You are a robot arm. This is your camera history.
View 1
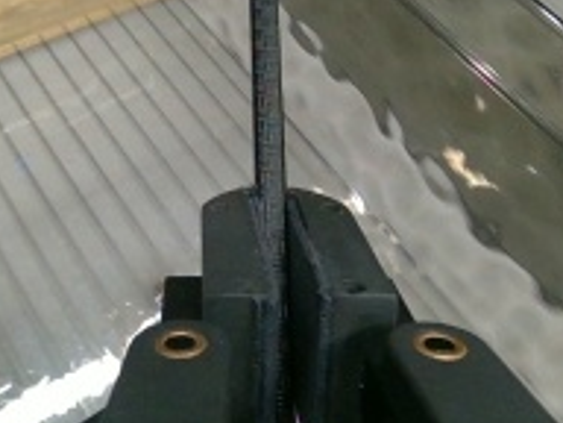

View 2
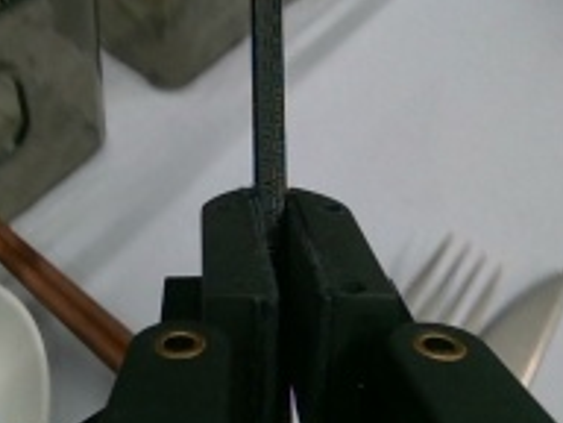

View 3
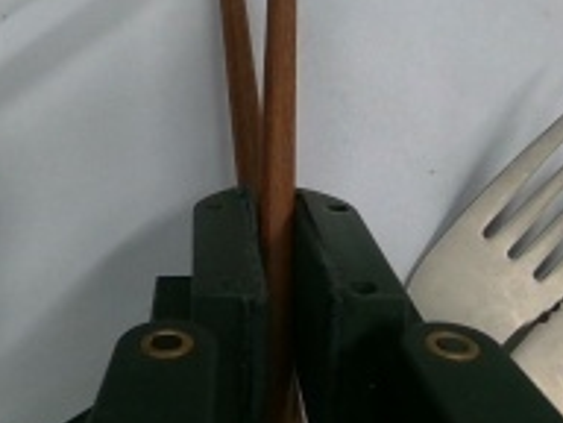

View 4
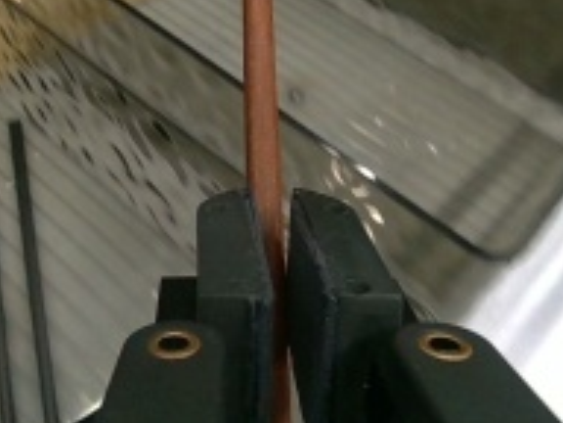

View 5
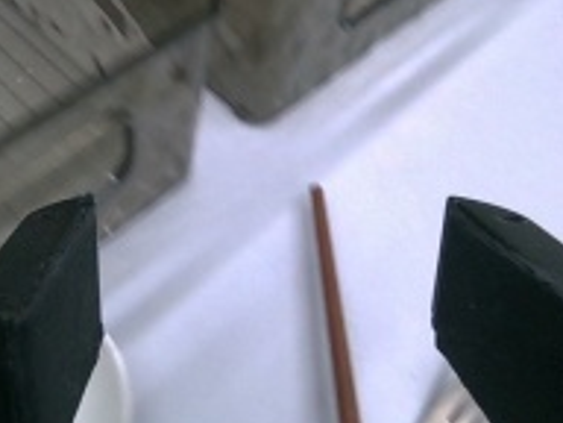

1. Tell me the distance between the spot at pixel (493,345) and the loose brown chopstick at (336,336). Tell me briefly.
11.5 cm or so.
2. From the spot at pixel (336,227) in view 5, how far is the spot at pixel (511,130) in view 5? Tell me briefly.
approx 9.3 cm
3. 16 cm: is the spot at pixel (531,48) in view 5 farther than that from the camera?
Yes.
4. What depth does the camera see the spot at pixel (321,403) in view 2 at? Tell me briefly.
About 7.5 cm from the camera.
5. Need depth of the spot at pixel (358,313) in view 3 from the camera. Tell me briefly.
I'd say 7.1 cm.
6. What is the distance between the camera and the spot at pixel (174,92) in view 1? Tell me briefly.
22.9 cm.
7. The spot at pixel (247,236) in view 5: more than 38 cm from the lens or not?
No.
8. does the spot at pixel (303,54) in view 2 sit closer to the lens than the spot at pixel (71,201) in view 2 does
No.
